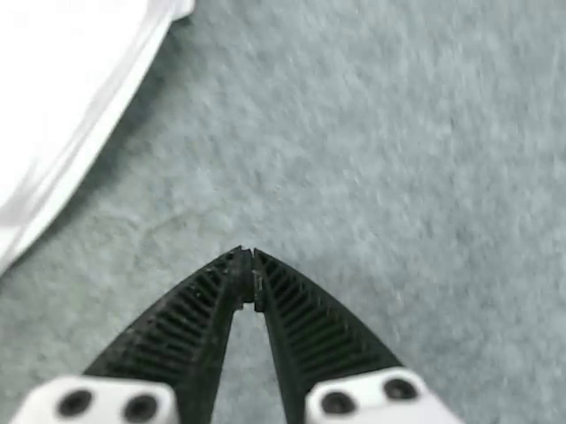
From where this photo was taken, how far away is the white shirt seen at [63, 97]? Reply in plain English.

The white shirt seen at [63, 97] has a depth from the camera of 5.9 inches.

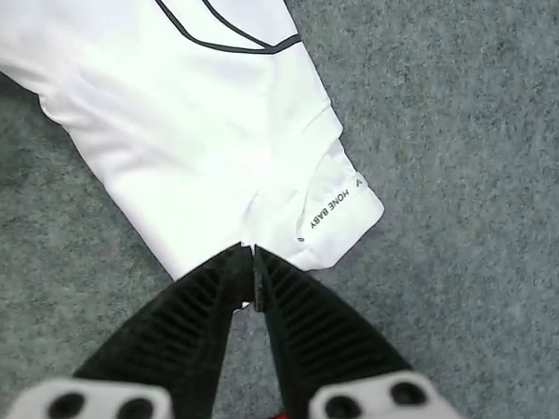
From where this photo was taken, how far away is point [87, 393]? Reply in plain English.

Point [87, 393] has a depth from the camera of 3.0 inches.

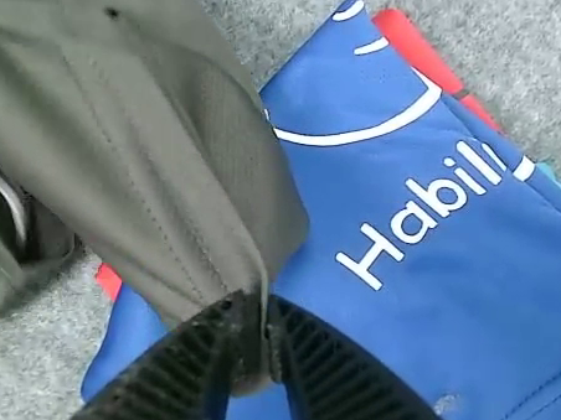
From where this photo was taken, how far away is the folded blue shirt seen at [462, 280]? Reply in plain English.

The folded blue shirt seen at [462, 280] has a depth from the camera of 7.6 inches.

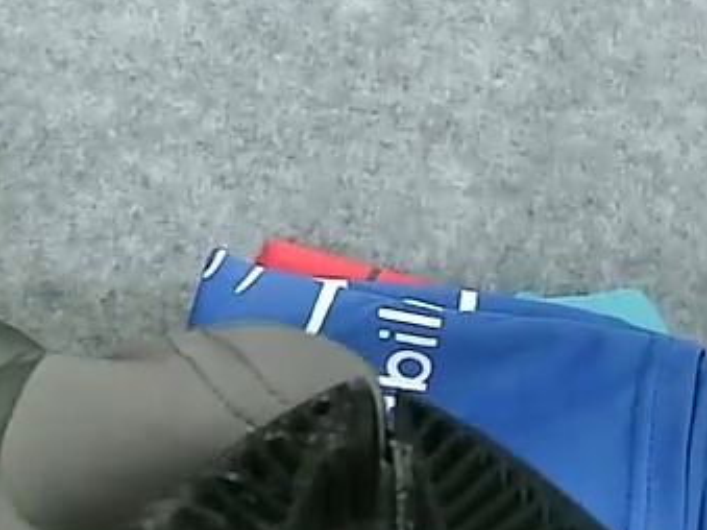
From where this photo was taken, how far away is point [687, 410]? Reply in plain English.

Point [687, 410] has a depth from the camera of 10.0 inches.

